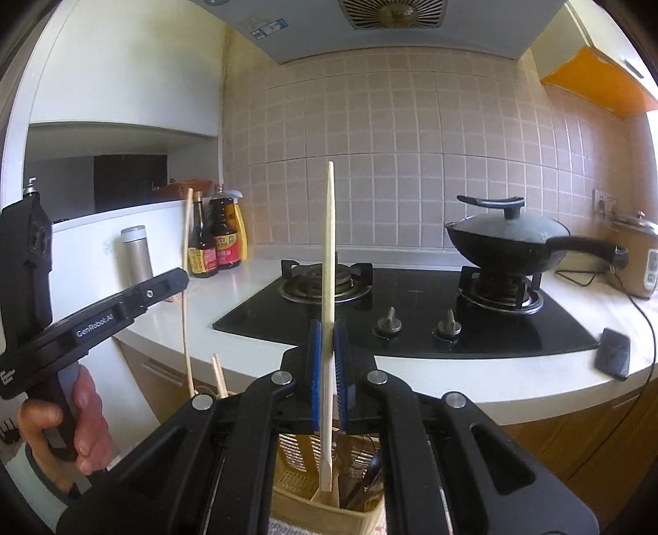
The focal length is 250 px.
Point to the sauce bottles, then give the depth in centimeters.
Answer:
(219, 230), 77.6 centimeters

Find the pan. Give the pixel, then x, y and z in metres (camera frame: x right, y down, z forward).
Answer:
(510, 243), at (0.312, -0.041, 0.349)

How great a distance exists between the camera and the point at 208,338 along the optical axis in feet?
1.294

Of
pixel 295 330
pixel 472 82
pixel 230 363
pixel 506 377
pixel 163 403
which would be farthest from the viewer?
pixel 472 82

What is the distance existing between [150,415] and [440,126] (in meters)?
1.285

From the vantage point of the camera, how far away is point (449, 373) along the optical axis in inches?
11.22

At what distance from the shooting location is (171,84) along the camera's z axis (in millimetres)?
548

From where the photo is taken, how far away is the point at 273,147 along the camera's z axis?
0.820 metres

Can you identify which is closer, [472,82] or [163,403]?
[163,403]

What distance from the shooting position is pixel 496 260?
1.312 feet

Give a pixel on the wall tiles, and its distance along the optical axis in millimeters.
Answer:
(411, 173), 721 millimeters

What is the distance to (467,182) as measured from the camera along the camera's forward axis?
675 mm

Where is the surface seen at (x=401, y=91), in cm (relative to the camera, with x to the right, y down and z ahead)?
(23.9, -56.4, 64.6)

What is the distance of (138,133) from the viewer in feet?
1.823

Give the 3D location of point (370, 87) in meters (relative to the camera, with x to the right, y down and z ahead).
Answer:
(0.140, -0.587, 0.669)

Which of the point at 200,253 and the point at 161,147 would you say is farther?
the point at 161,147

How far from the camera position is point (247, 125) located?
2.687 feet

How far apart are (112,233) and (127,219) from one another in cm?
6.1

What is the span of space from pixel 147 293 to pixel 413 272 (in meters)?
0.658

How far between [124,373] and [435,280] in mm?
893

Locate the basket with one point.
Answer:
(324, 512)
